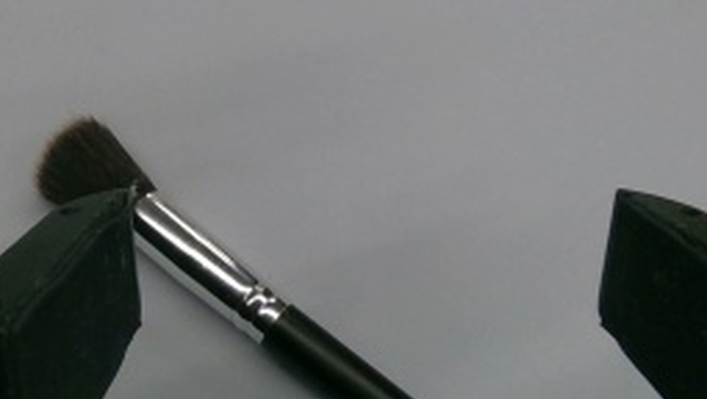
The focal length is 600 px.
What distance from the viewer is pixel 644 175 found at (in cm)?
19.2

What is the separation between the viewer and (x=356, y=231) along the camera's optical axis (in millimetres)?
167

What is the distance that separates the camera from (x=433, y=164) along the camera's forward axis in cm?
18.3

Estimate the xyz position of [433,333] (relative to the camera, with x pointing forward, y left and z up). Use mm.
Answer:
(155, -20, -34)

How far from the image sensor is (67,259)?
0.241ft

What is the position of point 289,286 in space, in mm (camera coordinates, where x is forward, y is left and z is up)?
(156, 17, -23)

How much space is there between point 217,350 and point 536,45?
0.153 m

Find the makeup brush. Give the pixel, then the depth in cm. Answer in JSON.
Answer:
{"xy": [331, 364], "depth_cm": 14.0}

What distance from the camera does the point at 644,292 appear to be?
0.304 feet

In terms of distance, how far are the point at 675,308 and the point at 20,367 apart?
83 millimetres

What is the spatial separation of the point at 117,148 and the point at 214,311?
0.052 metres

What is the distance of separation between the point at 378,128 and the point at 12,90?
0.113 meters

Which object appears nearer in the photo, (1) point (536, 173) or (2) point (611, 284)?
(2) point (611, 284)

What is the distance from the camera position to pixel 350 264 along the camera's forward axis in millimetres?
162

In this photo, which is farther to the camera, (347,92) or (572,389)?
(347,92)

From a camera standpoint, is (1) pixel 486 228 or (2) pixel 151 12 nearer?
(1) pixel 486 228

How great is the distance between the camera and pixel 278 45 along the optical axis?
0.201 meters

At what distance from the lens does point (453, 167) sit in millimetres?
184
